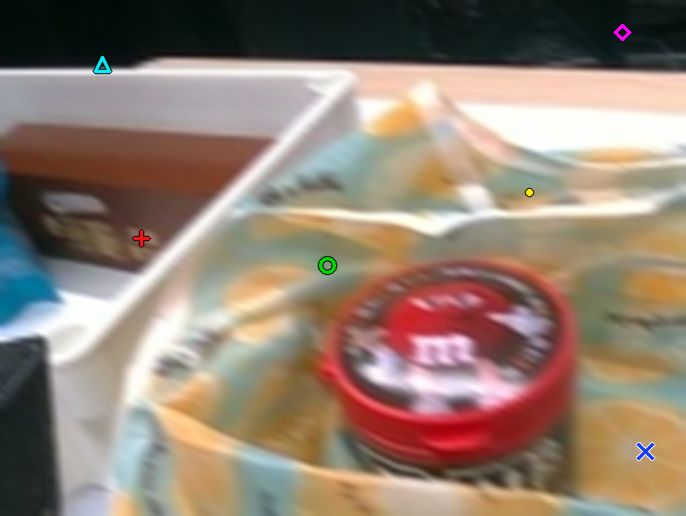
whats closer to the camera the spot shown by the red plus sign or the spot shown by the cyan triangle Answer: spot shown by the red plus sign
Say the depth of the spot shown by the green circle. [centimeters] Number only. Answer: 25.2
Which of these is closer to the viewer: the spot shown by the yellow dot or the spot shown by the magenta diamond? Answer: spot shown by the yellow dot
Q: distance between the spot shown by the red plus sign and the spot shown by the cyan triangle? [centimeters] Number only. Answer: 136.6
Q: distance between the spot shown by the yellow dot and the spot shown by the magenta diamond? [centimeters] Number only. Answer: 149.8
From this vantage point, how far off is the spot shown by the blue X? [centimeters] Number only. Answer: 26.8
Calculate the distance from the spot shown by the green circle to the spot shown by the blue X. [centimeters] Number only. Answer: 11.8
